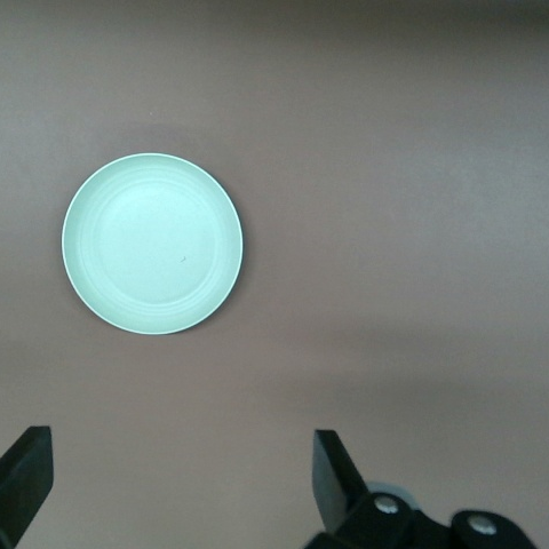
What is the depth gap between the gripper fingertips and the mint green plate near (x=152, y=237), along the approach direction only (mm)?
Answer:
421
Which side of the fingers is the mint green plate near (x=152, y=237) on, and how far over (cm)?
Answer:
left by 7
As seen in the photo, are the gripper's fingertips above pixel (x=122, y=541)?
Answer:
yes
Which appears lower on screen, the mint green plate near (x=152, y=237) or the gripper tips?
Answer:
the gripper tips
